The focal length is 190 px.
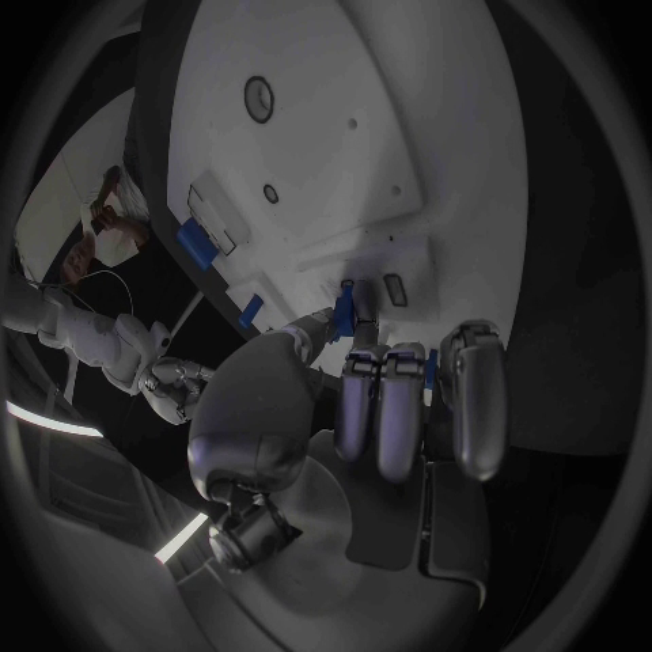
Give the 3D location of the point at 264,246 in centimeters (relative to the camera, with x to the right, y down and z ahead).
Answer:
(-6.5, -6.5, 17.4)

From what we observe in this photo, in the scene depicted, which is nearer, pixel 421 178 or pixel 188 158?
pixel 421 178

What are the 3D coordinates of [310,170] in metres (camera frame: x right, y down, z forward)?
(-0.010, -0.068, 0.086)

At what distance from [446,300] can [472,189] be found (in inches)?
2.44

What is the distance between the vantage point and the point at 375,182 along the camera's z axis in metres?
0.075

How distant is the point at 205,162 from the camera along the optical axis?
0.122 meters

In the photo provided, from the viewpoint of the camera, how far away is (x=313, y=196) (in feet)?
0.320

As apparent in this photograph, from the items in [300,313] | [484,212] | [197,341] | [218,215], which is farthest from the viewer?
[197,341]

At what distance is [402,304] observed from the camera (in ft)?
0.398

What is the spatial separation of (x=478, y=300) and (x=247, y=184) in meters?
0.170

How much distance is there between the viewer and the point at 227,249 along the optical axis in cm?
17.3

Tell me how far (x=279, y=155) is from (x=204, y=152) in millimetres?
99

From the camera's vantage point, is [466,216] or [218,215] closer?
[466,216]

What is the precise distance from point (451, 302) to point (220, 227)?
20.4 cm

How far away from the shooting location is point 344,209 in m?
0.095

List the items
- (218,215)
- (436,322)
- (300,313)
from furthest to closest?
(300,313), (218,215), (436,322)

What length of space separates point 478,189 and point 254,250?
199 mm

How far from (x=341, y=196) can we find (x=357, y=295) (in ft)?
0.176

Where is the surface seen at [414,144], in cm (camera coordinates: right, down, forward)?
(3.7, -6.3, 6.0)

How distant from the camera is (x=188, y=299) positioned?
1172mm

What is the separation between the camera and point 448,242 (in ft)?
0.269

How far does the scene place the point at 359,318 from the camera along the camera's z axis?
130 millimetres

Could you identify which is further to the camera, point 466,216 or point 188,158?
point 188,158
